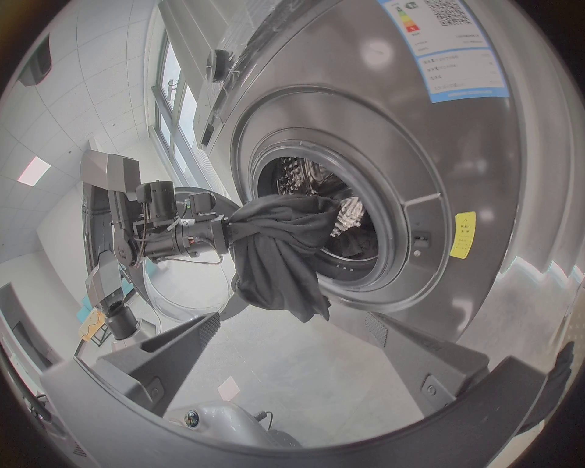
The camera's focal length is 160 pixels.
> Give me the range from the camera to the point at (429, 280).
Estimated at 0.162 meters.
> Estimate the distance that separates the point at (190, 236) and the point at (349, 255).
Straight line: 0.351 meters.
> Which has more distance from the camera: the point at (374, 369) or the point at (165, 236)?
The point at (374, 369) lies farther out.
